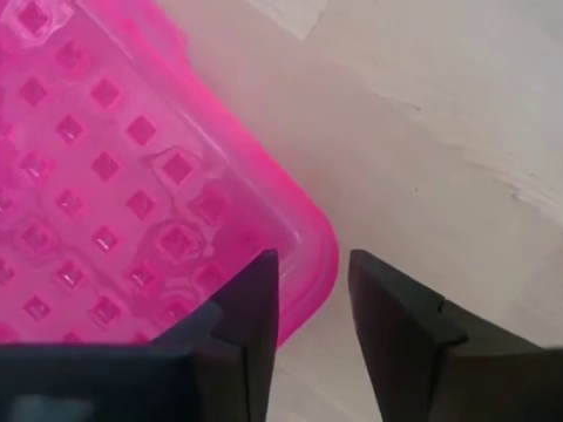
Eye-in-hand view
(1) What distance is the point at x=355, y=227 from the camera at (cm)?
Solution: about 12.9 cm
(2) Determine whether the point at x=474, y=237 or the point at x=262, y=375 is closer to the camera.
Solution: the point at x=262, y=375
(3) How far from the camera would you say the point at x=160, y=239 is (cm)?
Solution: about 13.0 cm
(4) Please report the distance between the lens and the point at x=217, y=109. Use cm.
Solution: about 12.7 cm
(5) How far is the point at x=485, y=172 from me, looking through this camera (cm)?
Solution: about 12.6 cm
(6) How far from the camera would you say the point at x=352, y=402 is (cm)?
Solution: about 13.2 cm
